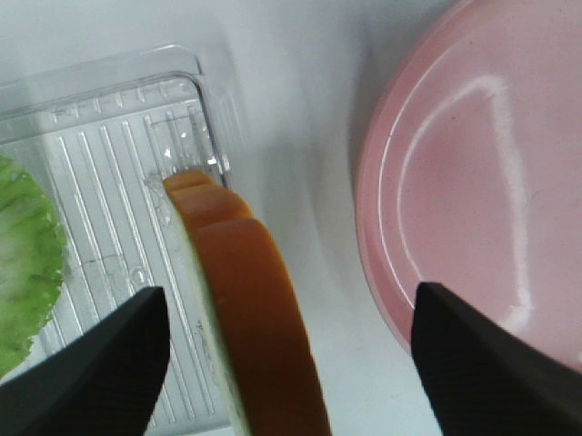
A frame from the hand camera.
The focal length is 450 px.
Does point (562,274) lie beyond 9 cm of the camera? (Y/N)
Y
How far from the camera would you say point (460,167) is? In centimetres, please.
21.7 cm
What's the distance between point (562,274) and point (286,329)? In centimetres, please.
18.7 cm
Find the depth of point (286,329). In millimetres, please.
100 mm
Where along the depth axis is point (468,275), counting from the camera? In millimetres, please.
226 mm
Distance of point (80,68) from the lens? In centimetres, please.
21.5 cm
